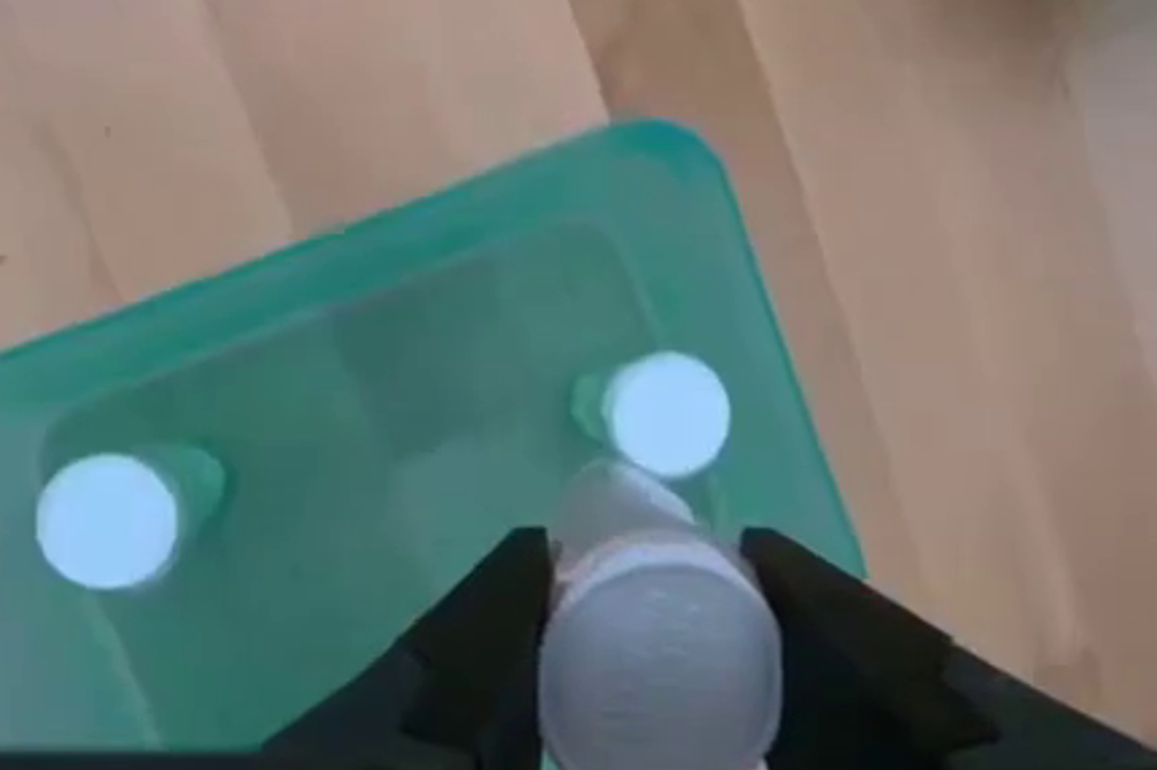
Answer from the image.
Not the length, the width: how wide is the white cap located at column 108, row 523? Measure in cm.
2.7 centimetres
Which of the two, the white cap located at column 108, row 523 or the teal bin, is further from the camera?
the teal bin
